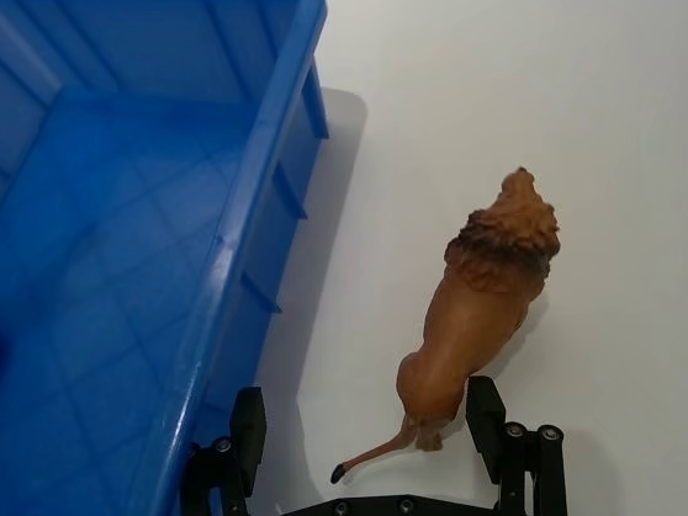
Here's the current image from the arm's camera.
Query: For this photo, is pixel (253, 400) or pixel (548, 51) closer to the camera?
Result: Should be pixel (253, 400).
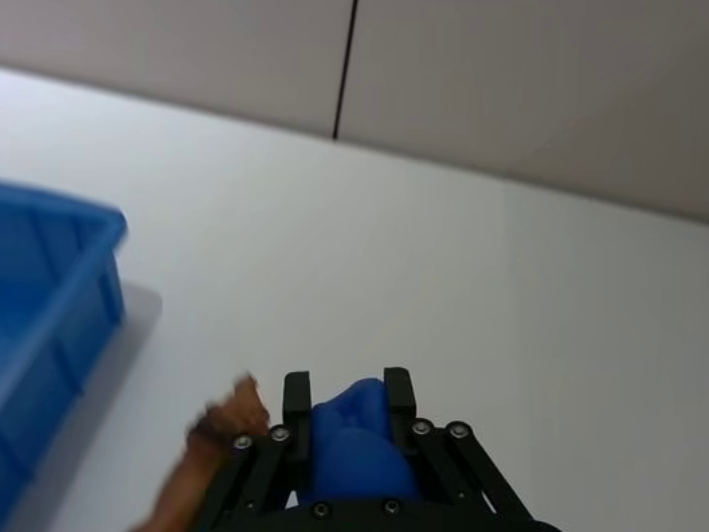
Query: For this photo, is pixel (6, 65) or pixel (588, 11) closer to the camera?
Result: Should be pixel (588, 11).
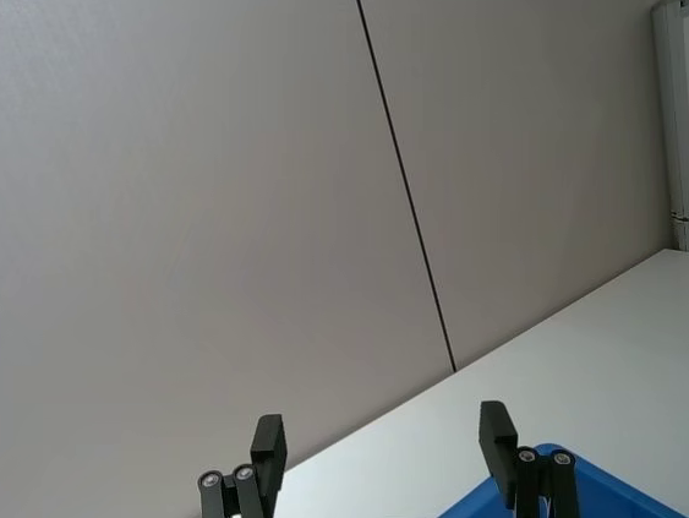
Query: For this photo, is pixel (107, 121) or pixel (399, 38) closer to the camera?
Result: Should be pixel (107, 121).
